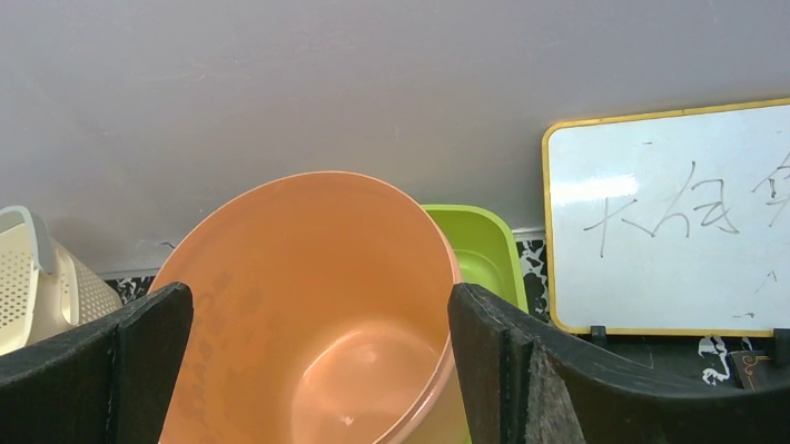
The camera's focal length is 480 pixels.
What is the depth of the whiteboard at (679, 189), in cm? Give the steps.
Actual size ≈ 20.9 cm
Edge pixels: (679, 111), (679, 334)
Apparent size = 334 - 111 = 223 px
Distance from the camera = focal length * actual size / apparent size = 480 * 20.9 / 223 = 45.0 cm
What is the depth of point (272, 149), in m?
0.55
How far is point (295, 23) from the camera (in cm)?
42.9
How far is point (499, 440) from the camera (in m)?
0.11
